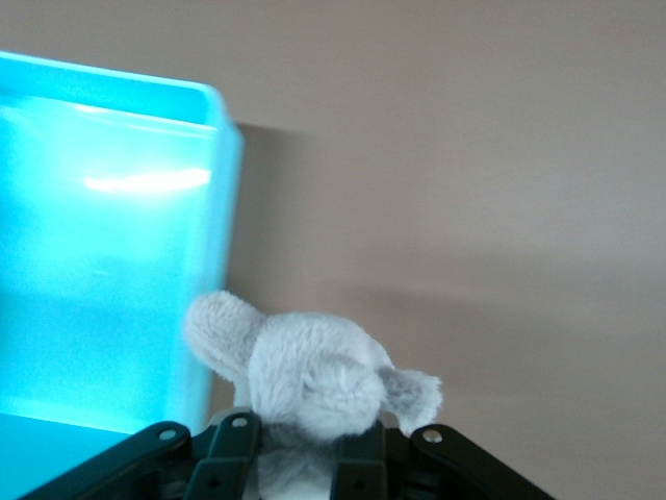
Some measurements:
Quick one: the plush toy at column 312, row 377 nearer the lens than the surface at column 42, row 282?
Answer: Yes
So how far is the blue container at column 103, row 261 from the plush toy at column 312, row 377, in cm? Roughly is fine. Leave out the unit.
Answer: 31
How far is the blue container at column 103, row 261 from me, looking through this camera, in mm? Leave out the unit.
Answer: 368
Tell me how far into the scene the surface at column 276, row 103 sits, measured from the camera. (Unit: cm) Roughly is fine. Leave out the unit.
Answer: 35
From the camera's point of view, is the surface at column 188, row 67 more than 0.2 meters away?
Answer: Yes
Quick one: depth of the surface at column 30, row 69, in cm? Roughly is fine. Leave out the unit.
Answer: 28
